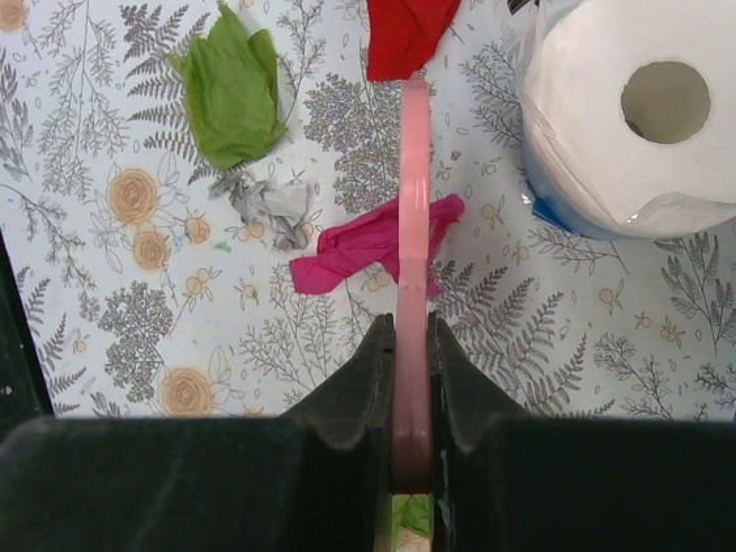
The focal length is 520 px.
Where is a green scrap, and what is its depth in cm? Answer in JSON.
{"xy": [228, 69], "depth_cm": 33.7}
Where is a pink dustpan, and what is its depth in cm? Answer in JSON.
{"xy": [411, 410], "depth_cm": 9.8}
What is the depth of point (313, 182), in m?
0.34
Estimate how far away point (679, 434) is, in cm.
3.4
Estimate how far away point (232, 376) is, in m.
0.35
